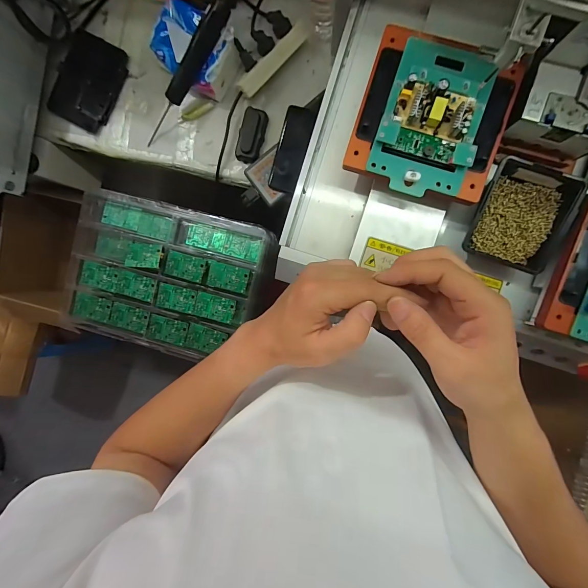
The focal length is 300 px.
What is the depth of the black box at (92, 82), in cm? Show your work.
Endpoints: (107, 42), (71, 123)
Actual size ~ 19.6 cm
Size in pixels = sqrt((107 - 71)**2 + (123 - 42)**2) = 89 px
Distance = focal length * actual size / size in pixels = 300 * 19.6 / 89 = 66.1 cm
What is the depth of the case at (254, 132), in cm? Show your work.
Endpoints: (260, 109), (243, 163)
Actual size ~ 11.9 cm
Size in pixels = sqrt((260 - 243)**2 + (163 - 109)**2) = 57 px
Distance = focal length * actual size / size in pixels = 300 * 11.9 / 57 = 62.6 cm
